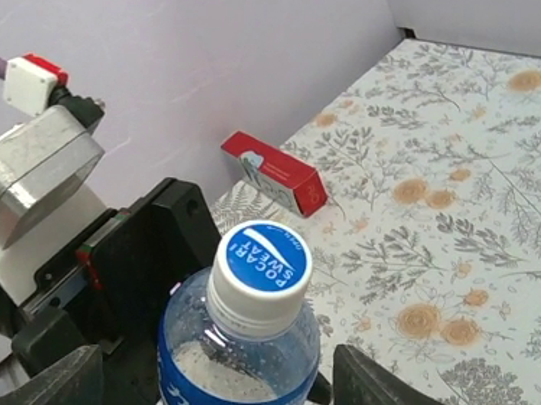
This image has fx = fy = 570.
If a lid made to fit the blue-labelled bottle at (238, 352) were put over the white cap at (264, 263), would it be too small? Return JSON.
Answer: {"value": "no"}
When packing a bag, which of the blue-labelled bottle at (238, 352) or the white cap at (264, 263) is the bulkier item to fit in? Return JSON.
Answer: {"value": "the blue-labelled bottle"}
